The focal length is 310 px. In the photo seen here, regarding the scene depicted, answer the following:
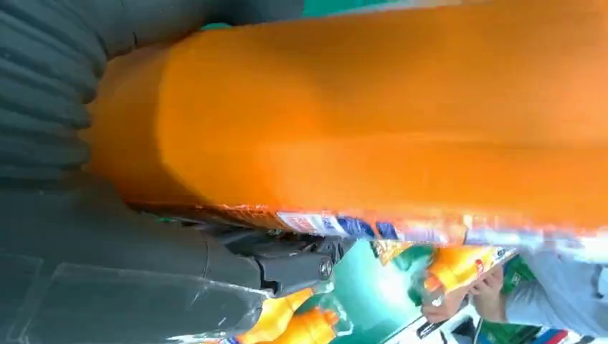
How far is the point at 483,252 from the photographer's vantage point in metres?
0.483

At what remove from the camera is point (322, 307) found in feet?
1.434

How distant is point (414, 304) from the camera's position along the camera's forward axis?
2.177 ft

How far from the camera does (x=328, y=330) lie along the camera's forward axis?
416 millimetres

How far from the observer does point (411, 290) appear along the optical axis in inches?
24.15
